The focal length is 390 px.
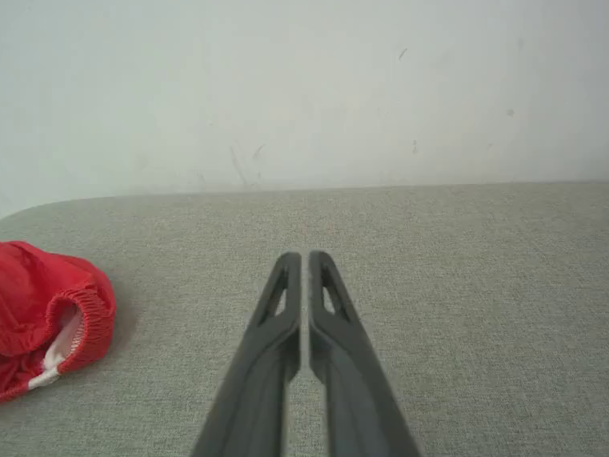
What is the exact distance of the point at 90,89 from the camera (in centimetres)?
53.1

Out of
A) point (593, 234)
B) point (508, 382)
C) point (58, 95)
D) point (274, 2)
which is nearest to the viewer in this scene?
point (508, 382)

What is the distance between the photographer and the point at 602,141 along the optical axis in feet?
1.744

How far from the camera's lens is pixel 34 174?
62.0 cm

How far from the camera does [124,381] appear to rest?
256 millimetres

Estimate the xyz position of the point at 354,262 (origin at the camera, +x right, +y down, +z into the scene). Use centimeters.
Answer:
(4.0, 2.8, 32.6)

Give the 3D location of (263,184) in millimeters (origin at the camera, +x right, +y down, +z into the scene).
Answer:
(-63, -68, 607)

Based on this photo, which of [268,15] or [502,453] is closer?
[502,453]

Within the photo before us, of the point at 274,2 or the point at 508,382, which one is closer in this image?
the point at 508,382

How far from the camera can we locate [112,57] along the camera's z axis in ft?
1.650

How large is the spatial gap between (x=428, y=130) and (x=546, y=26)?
0.184 meters

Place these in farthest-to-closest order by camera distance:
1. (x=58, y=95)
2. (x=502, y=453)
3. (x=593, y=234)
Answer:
1. (x=58, y=95)
2. (x=593, y=234)
3. (x=502, y=453)

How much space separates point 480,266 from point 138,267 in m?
0.285

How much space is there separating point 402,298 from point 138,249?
24.3cm

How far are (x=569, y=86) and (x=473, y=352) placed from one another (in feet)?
1.410

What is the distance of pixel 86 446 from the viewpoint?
0.226 metres

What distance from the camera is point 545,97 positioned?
50.0cm

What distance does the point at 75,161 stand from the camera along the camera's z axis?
0.602m

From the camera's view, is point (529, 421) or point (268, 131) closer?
point (529, 421)

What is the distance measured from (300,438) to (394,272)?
0.468ft

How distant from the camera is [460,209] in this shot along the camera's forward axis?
39.0 cm

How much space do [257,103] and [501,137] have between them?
0.343 meters

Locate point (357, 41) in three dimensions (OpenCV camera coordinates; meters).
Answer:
(0.065, -0.232, 0.473)
